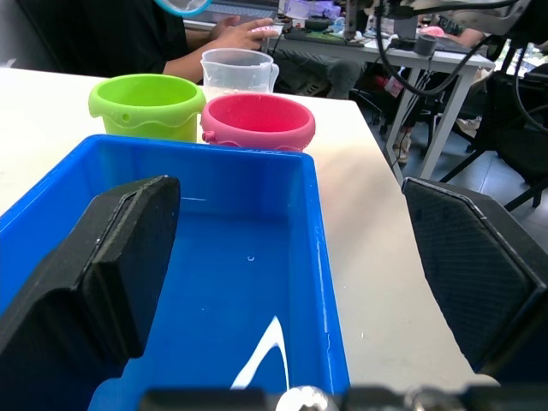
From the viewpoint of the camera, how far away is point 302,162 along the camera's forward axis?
0.935ft

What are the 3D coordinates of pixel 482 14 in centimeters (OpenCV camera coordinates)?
(21.3, -19.3, 33.4)

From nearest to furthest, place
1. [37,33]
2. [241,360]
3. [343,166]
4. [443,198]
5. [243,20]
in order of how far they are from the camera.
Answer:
1. [443,198]
2. [241,360]
3. [343,166]
4. [37,33]
5. [243,20]

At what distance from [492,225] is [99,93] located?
0.366m

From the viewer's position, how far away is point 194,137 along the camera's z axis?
36.1 cm

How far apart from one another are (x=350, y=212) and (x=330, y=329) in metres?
0.230

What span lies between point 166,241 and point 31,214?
0.587 feet

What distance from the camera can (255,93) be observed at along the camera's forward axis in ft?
1.255

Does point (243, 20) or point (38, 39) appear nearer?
point (38, 39)

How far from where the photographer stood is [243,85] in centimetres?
44.5

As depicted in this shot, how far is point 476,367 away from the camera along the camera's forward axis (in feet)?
0.222

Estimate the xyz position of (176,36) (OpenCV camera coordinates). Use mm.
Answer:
(-288, -512, 1006)

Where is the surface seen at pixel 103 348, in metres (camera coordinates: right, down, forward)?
(-0.032, 0.027, 0.062)

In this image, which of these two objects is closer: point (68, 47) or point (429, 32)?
point (68, 47)

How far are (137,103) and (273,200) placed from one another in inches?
8.33

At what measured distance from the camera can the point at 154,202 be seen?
7.5 centimetres

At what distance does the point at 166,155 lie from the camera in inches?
11.46

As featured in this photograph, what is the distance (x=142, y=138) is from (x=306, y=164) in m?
0.143

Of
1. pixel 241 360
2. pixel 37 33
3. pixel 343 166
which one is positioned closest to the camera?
pixel 241 360

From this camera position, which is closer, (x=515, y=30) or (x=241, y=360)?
(x=241, y=360)

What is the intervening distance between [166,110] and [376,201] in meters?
0.252

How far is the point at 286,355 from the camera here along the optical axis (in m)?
0.211

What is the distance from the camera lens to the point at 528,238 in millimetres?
63
